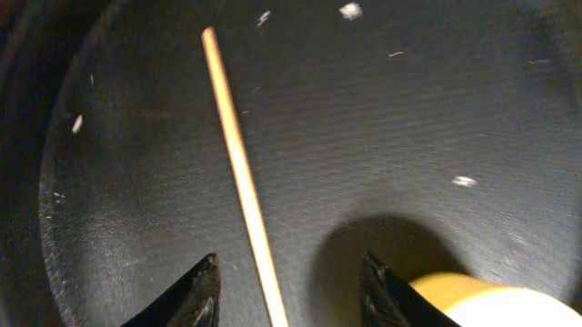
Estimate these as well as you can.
Left or right: where is the chopstick located at (238, 173) relative to the jaws? Tell me briefly. Left, no doubt.
Ignoring left-right and up-down, how far ahead of the fingers along the approach axis is the chopstick located at (238, 173)? [cm] Tell me briefly. Estimated 6.4cm.
My hand camera: how far up or down to the chopstick located at (238, 173) from my aim? [cm] Answer in a sentence. You need 0.1cm up.
